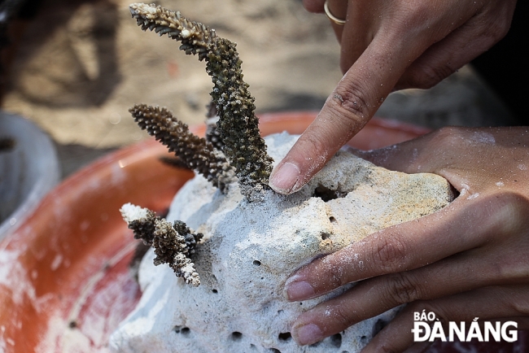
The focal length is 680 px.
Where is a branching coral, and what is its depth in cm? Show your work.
Pixel: (184, 143)
Opposite edges: (135, 105), (229, 180)
Apparent span = √((229 − 135)² + (180 − 105)²) = 120 px
True span ≈ 5.3 cm
Depth = focal length × true span / apparent span = 680 × 5.3 / 120 = 30.0 cm
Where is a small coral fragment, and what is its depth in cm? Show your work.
Pixel: (221, 93)
Opposite edges: (155, 5), (268, 187)
Apparent span = √((268 − 155)² + (187 − 5)²) = 214 px
True span ≈ 8.3 cm
Depth = focal length × true span / apparent span = 680 × 8.3 / 214 = 26.4 cm
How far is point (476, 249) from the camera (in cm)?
25.9
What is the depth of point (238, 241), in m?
0.274
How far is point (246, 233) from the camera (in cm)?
27.5
